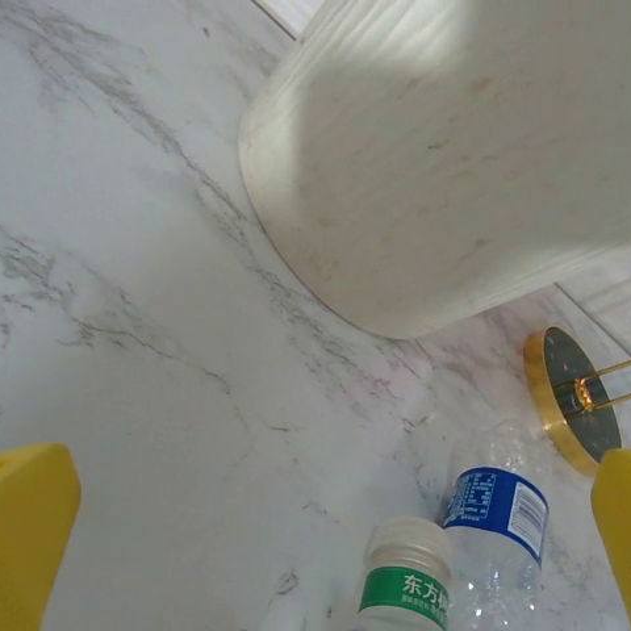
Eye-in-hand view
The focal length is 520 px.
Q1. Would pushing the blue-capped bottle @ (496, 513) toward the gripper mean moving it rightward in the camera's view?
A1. no

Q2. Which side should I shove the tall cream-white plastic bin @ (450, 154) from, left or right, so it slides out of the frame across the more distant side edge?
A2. right

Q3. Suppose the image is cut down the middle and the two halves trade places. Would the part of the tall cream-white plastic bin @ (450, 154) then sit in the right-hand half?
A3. no

